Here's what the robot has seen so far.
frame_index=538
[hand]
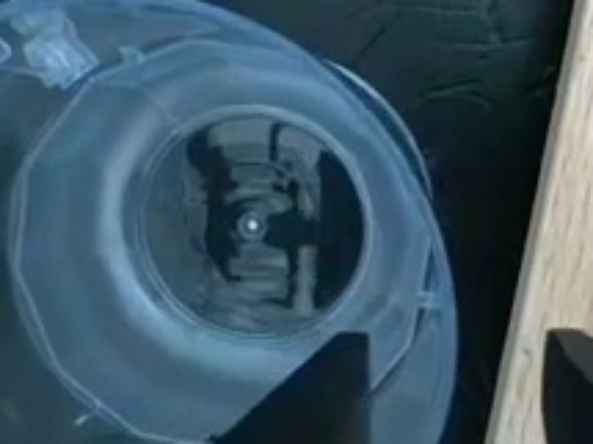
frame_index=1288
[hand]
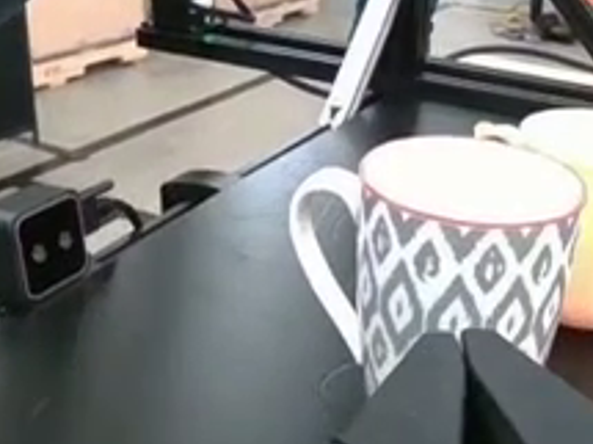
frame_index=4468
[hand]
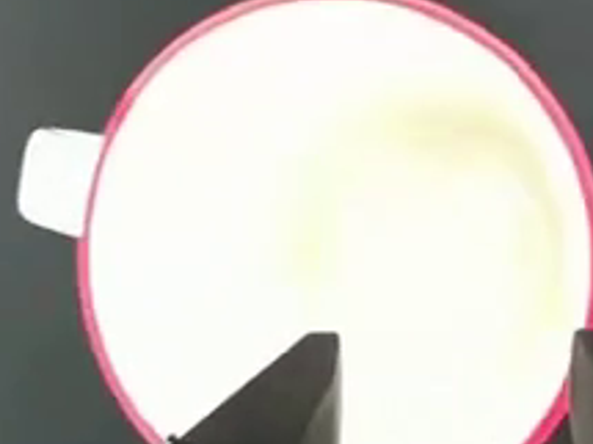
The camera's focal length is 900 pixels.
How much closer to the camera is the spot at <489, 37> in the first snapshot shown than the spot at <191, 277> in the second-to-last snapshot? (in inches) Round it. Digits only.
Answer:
12
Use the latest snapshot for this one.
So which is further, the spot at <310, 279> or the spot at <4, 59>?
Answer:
spot at <4, 59>
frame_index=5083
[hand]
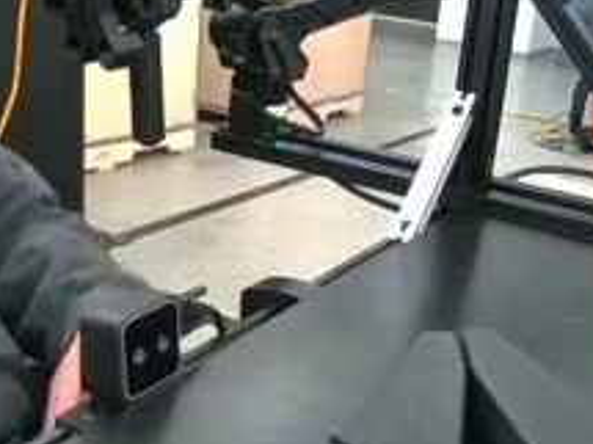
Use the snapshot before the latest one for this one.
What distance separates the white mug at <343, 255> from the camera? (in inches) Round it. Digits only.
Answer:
6
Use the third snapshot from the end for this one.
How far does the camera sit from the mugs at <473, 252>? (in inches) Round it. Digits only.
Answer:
12
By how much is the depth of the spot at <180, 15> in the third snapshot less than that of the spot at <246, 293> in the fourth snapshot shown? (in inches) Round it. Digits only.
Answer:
13
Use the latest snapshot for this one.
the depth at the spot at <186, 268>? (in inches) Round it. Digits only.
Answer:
107
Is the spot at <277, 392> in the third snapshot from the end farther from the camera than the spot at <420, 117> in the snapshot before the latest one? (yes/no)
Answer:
Yes
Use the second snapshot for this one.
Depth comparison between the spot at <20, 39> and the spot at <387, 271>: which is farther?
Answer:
spot at <20, 39>
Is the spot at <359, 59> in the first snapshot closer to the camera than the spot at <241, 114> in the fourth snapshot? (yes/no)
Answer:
Yes
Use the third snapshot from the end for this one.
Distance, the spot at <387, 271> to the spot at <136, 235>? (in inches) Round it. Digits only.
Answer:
9
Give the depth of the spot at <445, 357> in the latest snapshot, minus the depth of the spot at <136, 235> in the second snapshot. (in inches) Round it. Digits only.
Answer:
-16
